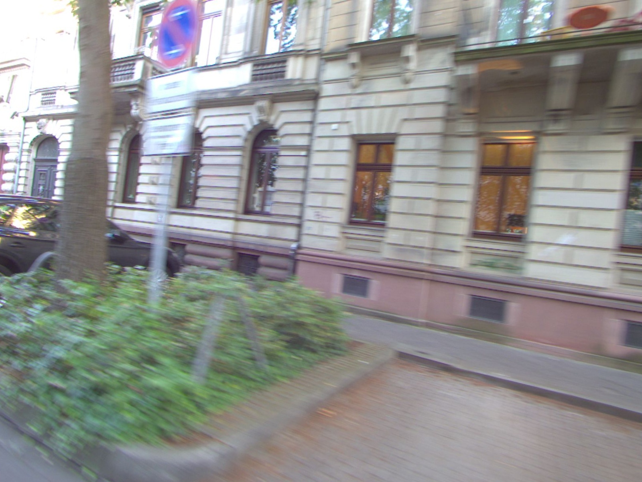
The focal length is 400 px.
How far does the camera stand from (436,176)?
788 cm

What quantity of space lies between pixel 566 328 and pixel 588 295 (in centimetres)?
63

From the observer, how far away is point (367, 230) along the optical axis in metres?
8.50

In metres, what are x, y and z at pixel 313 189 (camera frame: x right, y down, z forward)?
(-0.16, -1.12, 9.08)

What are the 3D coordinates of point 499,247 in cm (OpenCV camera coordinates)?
(328, 11, 745)

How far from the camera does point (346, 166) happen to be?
8798 millimetres

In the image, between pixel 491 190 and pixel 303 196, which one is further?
pixel 491 190

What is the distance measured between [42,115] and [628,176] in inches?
692

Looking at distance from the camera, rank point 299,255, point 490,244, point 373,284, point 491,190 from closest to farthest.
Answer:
point 490,244, point 373,284, point 299,255, point 491,190

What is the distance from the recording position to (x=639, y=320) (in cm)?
639

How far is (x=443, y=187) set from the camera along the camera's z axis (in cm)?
791

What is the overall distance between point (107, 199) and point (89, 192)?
0.77 ft

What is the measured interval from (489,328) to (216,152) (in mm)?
7797

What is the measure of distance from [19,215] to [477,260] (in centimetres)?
768

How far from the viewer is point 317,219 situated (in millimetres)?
8994

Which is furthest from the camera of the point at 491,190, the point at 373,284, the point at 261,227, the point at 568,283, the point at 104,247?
the point at 491,190

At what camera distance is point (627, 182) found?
6.92m

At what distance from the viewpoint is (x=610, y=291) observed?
6.70 meters

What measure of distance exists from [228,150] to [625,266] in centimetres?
873

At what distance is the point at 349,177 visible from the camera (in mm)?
8899

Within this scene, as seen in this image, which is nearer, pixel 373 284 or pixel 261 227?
pixel 373 284

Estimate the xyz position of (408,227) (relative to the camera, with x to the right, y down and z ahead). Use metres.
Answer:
(1.75, -0.25, 8.05)

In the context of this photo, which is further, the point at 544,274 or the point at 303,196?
the point at 303,196
